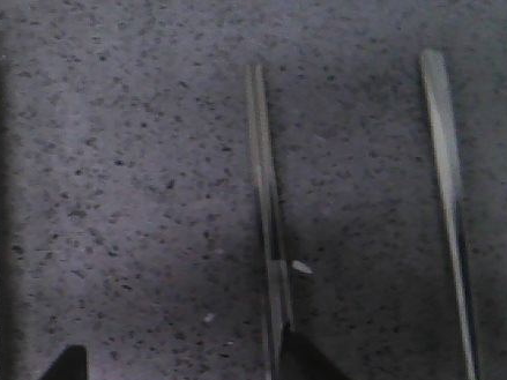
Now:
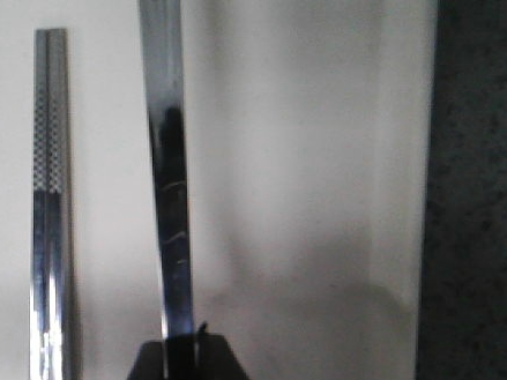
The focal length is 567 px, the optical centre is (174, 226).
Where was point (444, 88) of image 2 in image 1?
[16, 178]
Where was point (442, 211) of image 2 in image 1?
[23, 250]
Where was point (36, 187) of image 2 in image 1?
out of view
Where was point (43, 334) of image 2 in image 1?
out of view
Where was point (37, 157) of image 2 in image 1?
out of view
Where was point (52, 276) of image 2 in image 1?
out of view
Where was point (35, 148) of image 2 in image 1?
out of view
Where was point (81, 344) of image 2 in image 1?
out of view
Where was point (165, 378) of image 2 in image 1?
on the gripper
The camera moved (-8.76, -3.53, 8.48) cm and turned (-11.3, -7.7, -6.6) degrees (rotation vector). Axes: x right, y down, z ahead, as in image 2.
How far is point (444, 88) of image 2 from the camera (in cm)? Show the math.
Same point in image 1: (16, 178)
Lens distortion: small
Corrected for the turn = (16, 178) rotated by (11.3, 7.7, 6.6) degrees = (104, 51)
Parallax in x = 104 - 444 = -340 px
Pixels from centre = 104 - 174 = -70 px
Depth = (focal length * move right - pixels from centre * move ahead) / parallax = (567 * (-8.76) - (-70) * 8.48) / (-340) = (-4966.92 - (-593.6)) / (-340) = -4373.32 / (-340) = 12.9 cm
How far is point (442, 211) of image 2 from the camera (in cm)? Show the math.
Same point in image 1: (23, 250)
Lens distortion: small
Corrected for the turn = (23, 250) rotated by (11.3, 7.7, 6.6) degrees = (106, 125)
Parallax in x = 106 - 442 = -336 px
Pixels from centre = 106 - 174 = -68 px
Depth = (focal length * move right - pixels from centre * move ahead) / parallax = (567 * (-8.76) - (-68) * 8.48) / (-336) = (-4966.92 - (-576.64)) / (-336) = -4390.28 / (-336) = 13.1 cm
